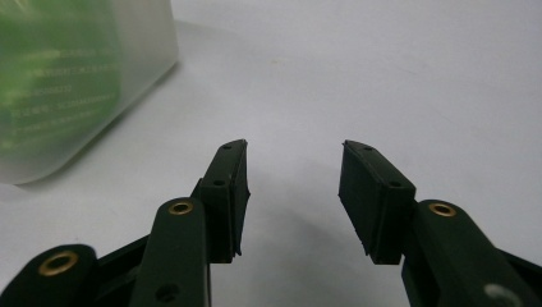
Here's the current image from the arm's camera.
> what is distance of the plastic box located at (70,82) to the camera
12.4 centimetres
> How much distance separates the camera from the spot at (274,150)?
14.8 centimetres
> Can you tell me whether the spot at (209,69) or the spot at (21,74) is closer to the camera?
the spot at (21,74)
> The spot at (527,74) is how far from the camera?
18.3 centimetres
